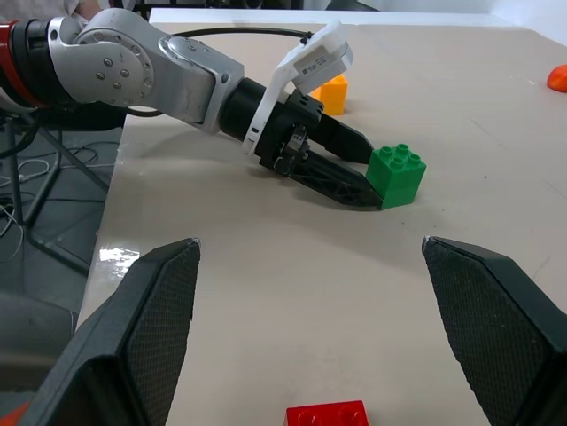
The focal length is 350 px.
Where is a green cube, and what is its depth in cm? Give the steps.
Pixel: (396, 169)
Opposite edges: (368, 180), (425, 169)
Span in the image = sqrt((425 - 368)^2 + (180 - 169)^2) = 58 px
Actual span ≈ 4.2 cm
Depth = focal length * actual span / span in the image = 350 * 4.2 / 58 = 25.3 cm
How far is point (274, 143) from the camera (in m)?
0.260
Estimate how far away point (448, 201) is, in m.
0.284
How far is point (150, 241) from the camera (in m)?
0.238
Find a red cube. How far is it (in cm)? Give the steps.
Pixel: (337, 413)
Opposite edges: (286, 413), (365, 413)
Span in the image = 365 - 286 = 79 px
Actual span ≈ 3.0 cm
Depth = focal length * actual span / span in the image = 350 * 3.0 / 79 = 13.3 cm
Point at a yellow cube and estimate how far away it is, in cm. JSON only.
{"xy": [331, 93], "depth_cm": 36.1}
